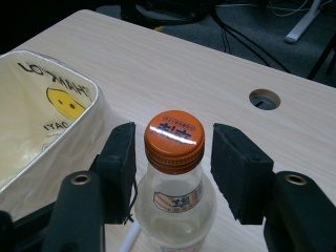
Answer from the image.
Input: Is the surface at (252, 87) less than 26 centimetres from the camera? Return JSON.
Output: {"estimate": false}
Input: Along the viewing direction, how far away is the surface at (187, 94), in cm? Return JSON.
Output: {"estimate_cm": 40.7}
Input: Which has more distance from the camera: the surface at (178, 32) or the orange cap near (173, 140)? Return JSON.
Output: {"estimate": "surface at (178, 32)"}
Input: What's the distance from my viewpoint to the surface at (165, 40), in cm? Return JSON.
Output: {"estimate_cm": 51.2}
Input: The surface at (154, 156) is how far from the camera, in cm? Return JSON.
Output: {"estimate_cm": 8.7}
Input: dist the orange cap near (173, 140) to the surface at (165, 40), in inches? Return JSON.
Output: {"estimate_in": 18.4}
